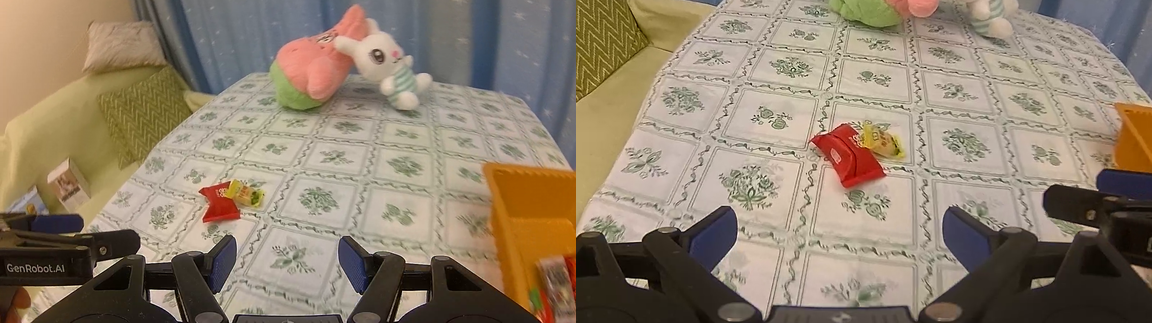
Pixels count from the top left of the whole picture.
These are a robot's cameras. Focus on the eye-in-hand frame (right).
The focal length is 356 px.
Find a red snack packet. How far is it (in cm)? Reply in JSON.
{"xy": [848, 156], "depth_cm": 29.4}
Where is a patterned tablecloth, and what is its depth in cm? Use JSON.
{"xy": [774, 72], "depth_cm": 39.6}
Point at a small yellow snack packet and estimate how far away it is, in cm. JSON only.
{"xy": [882, 142], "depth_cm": 31.3}
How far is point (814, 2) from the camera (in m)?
0.559
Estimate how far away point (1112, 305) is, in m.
0.050
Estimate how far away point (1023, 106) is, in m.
0.397
